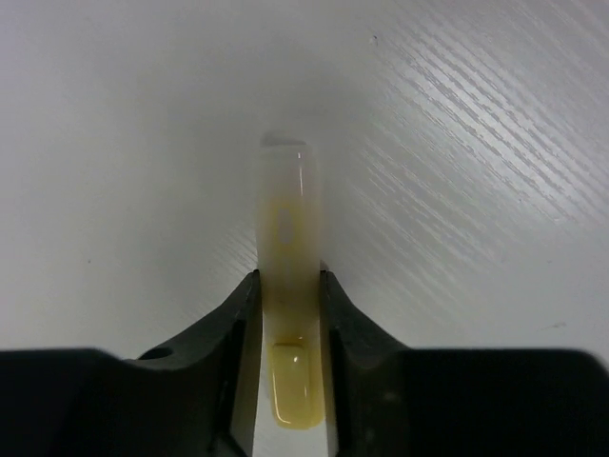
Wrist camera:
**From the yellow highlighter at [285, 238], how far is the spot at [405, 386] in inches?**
Taking depth into account, the yellow highlighter at [285, 238] and the spot at [405, 386] are 4.3 in apart.

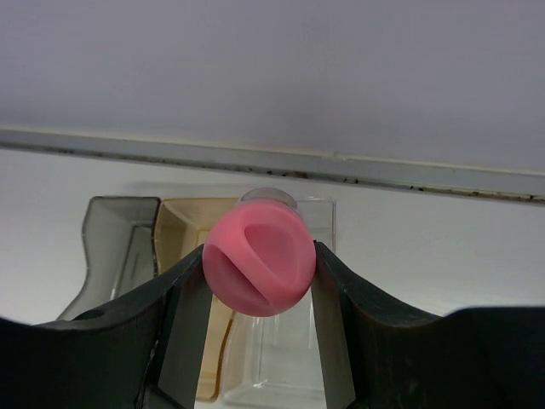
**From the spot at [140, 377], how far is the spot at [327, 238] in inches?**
Taking depth into account, the spot at [140, 377] and the spot at [327, 238] are 11.0 in apart.

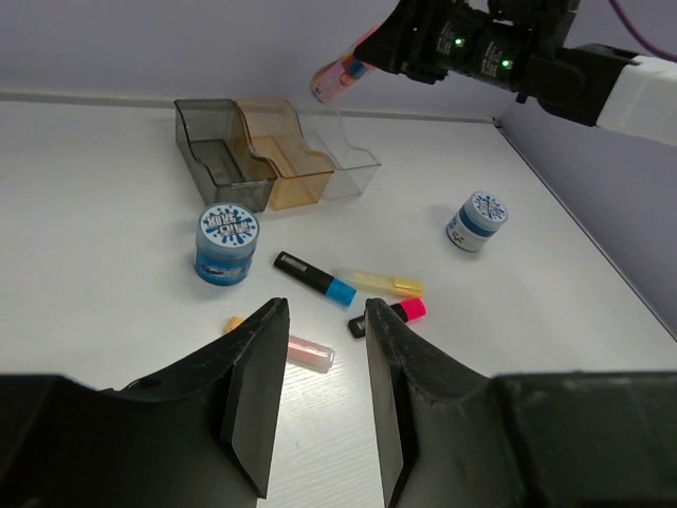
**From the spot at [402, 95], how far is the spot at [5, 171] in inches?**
Taking depth into account, the spot at [402, 95] and the spot at [5, 171] are 26.0 in apart.

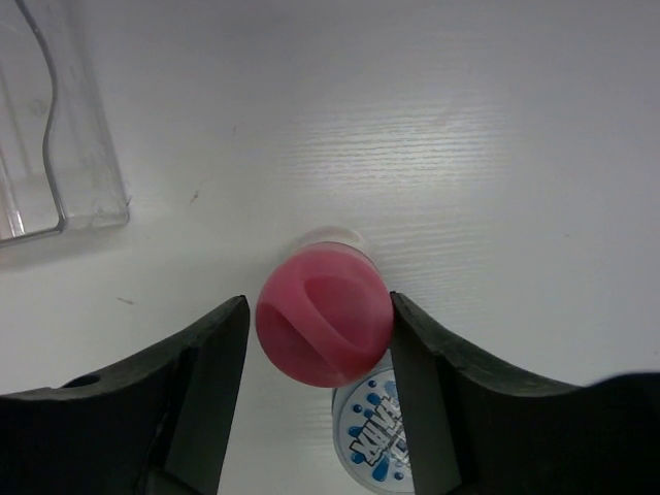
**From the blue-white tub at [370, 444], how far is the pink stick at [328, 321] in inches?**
Taking depth into account, the blue-white tub at [370, 444] and the pink stick at [328, 321] are 3.8 in apart.

